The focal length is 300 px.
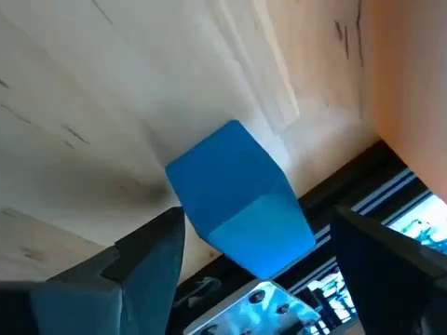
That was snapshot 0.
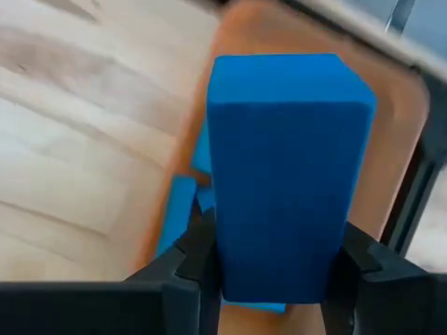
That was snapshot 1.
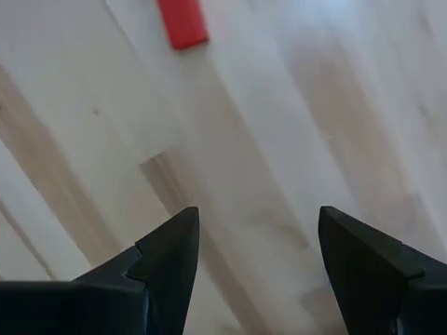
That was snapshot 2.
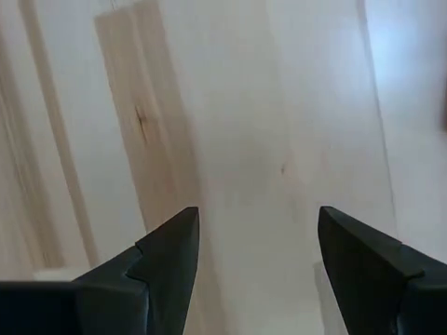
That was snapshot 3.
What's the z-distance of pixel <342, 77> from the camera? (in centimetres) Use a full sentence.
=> The distance between the lens and pixel <342, 77> is 13.9 cm.
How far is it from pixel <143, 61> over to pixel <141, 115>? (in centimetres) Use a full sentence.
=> Measured point to point, pixel <143, 61> and pixel <141, 115> are 2.8 cm apart.
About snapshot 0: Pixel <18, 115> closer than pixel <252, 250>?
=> yes
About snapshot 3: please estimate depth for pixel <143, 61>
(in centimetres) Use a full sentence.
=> From where the picture was taken, pixel <143, 61> is about 15.9 cm away.
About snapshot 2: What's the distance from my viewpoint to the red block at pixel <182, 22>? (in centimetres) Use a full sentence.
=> Measured from the camera, the red block at pixel <182, 22> is 18.6 cm away.
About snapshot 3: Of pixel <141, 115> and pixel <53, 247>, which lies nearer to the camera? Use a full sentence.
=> Of pixel <141, 115> and pixel <53, 247>, the camera is closer to pixel <141, 115>.
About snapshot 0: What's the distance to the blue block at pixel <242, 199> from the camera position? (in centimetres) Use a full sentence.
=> Relative to the camera, the blue block at pixel <242, 199> sits at a depth of 8.5 cm.
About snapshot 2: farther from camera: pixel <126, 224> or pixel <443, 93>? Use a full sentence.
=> Of pixel <126, 224> and pixel <443, 93>, the more distant from the viewpoint is pixel <126, 224>.
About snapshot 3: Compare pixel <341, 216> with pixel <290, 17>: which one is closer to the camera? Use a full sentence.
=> Of pixel <341, 216> and pixel <290, 17>, the one in front from the camera's view is pixel <341, 216>.
